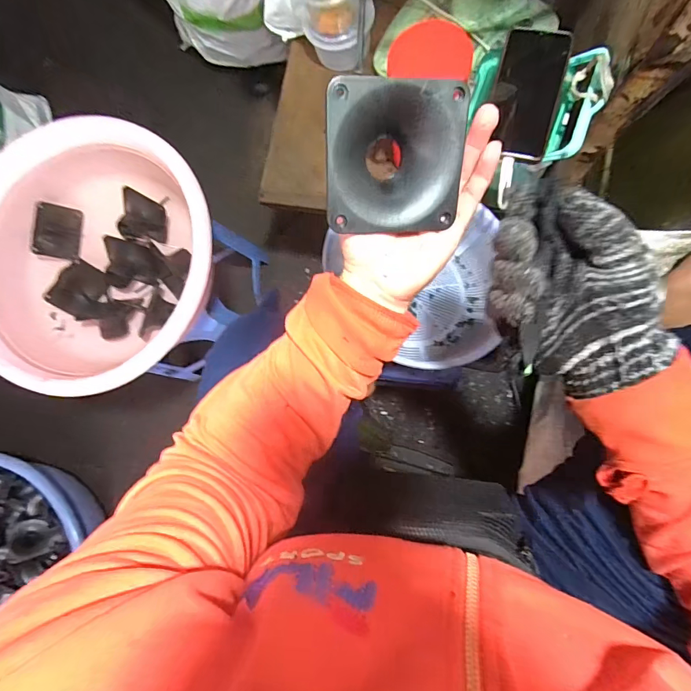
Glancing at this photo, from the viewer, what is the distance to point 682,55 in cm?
37.7

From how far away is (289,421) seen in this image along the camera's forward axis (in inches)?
12.13

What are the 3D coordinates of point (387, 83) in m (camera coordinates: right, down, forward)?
(0.026, -0.160, 0.250)

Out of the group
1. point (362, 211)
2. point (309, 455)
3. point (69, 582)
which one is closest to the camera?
point (69, 582)

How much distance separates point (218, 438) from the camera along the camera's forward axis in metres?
0.310

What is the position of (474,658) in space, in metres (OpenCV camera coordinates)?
(0.061, 0.149, 0.194)

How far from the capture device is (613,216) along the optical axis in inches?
9.47

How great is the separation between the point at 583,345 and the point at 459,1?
67.1 centimetres

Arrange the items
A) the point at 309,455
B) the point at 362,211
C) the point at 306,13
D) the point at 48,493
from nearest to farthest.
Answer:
the point at 362,211 < the point at 309,455 < the point at 306,13 < the point at 48,493

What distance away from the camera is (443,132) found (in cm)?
27.2

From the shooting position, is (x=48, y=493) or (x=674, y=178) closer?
(x=674, y=178)

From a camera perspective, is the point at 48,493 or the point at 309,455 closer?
the point at 309,455

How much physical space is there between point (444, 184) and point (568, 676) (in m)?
0.284

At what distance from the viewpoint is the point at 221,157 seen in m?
1.898

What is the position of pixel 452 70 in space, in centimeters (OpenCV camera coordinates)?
(13.1, -33.5, 49.8)

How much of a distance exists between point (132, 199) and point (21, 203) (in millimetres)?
182

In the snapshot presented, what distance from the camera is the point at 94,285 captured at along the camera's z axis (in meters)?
0.728

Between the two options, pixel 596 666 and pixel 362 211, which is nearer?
pixel 596 666

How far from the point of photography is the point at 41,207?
691 millimetres

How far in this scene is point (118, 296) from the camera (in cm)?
68.3

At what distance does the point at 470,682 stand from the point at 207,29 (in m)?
1.369

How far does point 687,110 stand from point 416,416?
2.663 feet

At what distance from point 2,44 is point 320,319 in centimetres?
207.4
